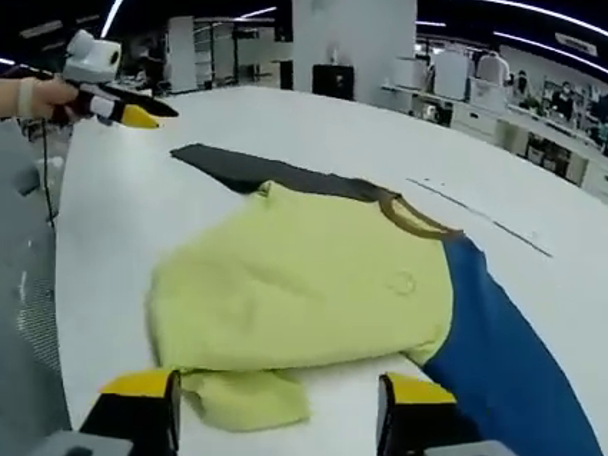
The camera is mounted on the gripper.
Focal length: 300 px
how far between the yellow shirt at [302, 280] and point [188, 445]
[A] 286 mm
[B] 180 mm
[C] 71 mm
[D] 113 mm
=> [B]
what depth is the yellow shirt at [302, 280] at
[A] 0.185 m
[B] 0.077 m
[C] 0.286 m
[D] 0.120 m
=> [C]
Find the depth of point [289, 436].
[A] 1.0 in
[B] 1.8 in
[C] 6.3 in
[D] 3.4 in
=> [C]
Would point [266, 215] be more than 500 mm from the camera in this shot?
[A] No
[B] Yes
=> [A]
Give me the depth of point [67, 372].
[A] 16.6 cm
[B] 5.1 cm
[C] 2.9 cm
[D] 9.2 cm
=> [A]
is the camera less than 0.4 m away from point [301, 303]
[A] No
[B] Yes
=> [B]
